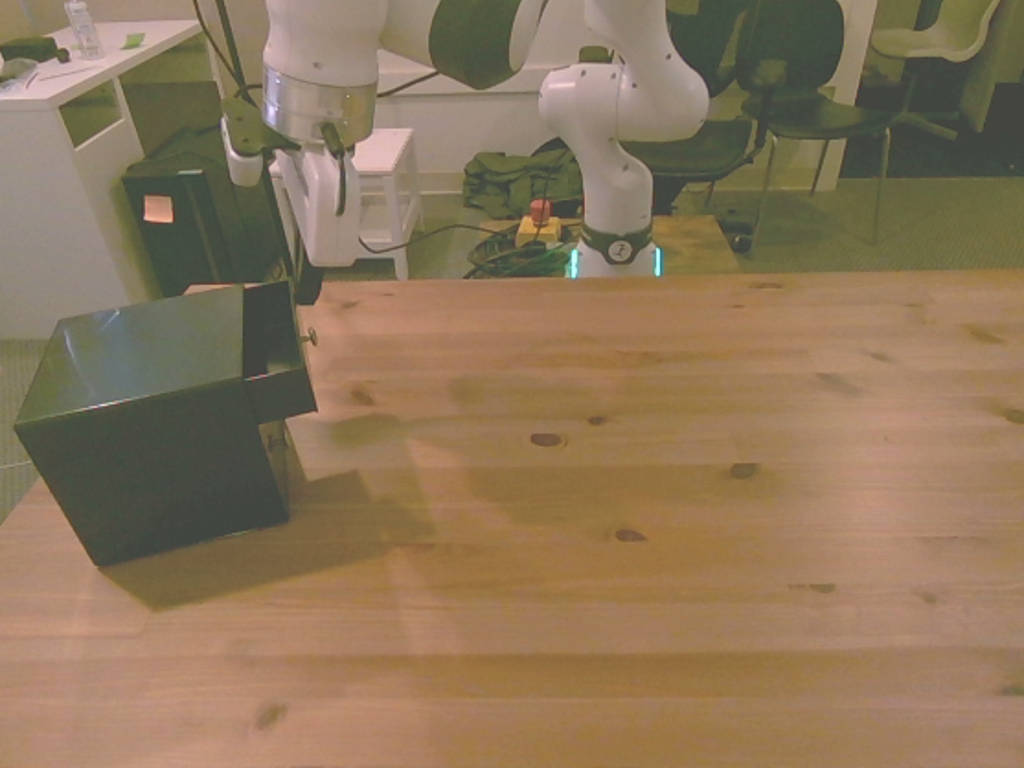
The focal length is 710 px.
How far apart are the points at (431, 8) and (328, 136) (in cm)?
12.6
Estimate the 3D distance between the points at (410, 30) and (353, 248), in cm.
17.6
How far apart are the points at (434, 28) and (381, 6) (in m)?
0.04
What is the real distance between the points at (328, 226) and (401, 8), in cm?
17.9
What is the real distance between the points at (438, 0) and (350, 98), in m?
0.10
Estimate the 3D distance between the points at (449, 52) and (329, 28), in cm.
9.3
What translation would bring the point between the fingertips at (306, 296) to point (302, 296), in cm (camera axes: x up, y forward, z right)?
-0.1, -1.1, 0.0
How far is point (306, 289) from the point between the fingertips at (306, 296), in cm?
1.8
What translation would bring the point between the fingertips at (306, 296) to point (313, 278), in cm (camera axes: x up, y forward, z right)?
1.6, -2.3, 1.4
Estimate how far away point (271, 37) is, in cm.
52.2
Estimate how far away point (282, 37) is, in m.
0.51
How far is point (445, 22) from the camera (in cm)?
53.7
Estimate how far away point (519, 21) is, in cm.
54.3
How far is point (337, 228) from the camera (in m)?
0.54
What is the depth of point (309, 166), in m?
0.53
